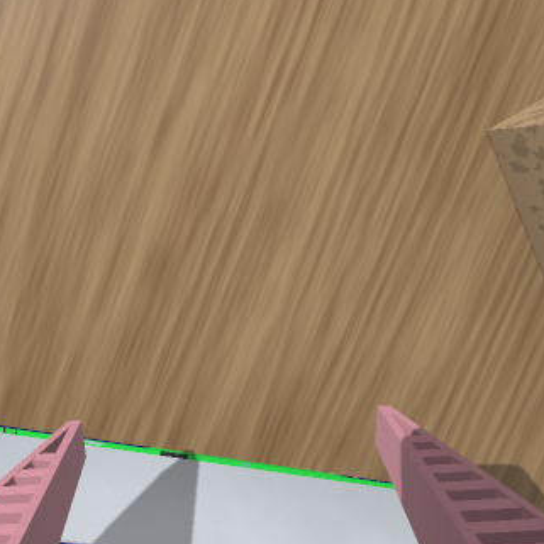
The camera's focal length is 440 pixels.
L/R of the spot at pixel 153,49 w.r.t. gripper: left
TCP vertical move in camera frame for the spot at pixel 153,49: up
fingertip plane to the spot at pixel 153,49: 4.4 centimeters
